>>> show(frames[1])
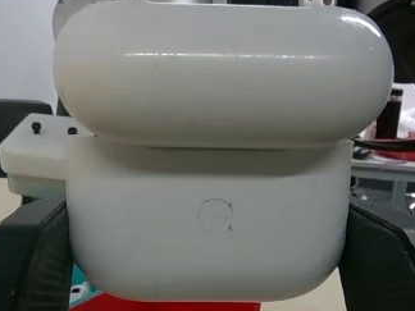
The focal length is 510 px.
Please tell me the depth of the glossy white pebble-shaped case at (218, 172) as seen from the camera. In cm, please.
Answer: 8.7 centimetres
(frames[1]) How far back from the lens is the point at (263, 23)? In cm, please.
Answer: 7.9 centimetres
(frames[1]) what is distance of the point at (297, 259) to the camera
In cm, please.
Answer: 8.7 centimetres
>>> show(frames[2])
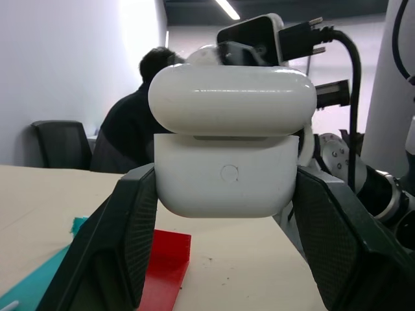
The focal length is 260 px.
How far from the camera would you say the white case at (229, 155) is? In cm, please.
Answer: 8.8 centimetres
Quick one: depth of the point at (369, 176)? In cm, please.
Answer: 26.4 centimetres
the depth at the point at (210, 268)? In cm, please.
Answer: 32.6 centimetres
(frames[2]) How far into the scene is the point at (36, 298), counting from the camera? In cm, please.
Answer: 23.7 centimetres
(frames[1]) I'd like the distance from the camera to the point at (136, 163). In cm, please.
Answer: 8.6 centimetres
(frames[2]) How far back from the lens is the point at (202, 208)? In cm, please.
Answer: 9.0 centimetres
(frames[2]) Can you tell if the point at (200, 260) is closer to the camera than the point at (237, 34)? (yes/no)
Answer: No
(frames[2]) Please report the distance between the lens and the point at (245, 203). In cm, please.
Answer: 8.9 centimetres
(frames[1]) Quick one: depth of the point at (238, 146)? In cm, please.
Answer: 8.3 centimetres
